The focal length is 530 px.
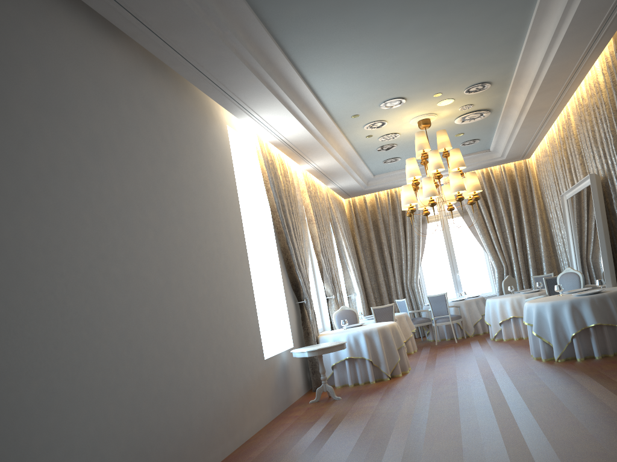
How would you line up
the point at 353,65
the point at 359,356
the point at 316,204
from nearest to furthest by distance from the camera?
the point at 353,65, the point at 359,356, the point at 316,204

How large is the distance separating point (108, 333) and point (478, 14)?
523 centimetres

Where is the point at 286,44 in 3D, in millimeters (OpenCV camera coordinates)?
(-250, -2122, 6080)

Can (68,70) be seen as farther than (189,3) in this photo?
No

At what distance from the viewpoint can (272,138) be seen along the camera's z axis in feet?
27.8

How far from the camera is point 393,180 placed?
13859 millimetres

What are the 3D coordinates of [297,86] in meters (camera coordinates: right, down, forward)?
(-0.15, -1.94, 7.18)

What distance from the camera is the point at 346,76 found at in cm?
724

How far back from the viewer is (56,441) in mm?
3343

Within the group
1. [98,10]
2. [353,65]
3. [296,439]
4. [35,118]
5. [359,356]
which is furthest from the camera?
[359,356]

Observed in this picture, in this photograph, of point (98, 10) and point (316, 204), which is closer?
point (98, 10)

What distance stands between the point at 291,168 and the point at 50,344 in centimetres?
741

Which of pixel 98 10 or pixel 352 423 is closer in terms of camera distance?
pixel 98 10

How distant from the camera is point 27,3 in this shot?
3.92m

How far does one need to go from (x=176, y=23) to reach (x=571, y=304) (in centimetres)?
616

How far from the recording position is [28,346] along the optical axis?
129 inches

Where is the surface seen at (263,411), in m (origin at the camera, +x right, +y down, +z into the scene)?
(-0.56, 2.26, 6.70)

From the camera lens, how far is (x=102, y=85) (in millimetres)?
4662

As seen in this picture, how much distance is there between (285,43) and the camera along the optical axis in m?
6.05

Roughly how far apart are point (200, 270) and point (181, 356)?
3.53ft

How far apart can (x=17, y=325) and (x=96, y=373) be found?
0.79m

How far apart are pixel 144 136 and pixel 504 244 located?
35.7ft

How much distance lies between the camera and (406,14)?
5.88 m
